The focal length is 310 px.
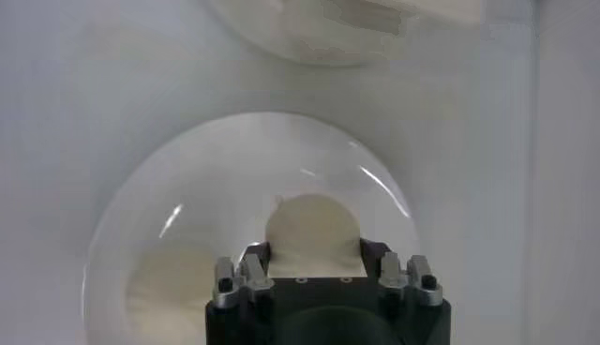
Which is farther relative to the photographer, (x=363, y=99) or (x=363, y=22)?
(x=363, y=99)

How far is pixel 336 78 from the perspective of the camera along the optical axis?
13.10 inches

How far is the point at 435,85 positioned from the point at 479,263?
0.22 m

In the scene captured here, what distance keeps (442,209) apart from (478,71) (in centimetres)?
17.9

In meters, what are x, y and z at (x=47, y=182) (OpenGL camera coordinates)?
(-0.217, -0.004, -0.260)

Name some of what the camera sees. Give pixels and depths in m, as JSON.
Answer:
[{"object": "plate", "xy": [188, 188], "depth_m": 0.278}]

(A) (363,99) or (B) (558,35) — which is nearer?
(A) (363,99)

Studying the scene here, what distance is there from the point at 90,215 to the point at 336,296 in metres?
0.23

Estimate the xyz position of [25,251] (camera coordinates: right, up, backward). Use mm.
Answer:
(-231, -61, -255)

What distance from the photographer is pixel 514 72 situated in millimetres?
397

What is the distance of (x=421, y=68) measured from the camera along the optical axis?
36.1 cm

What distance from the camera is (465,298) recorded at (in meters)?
0.37

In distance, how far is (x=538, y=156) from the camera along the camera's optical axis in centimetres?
39.8

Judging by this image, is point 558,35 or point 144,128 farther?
point 558,35

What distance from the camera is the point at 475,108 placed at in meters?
0.38

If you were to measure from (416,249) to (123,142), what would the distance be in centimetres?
30.5

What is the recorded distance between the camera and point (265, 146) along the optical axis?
29.4 centimetres

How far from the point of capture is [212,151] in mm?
279
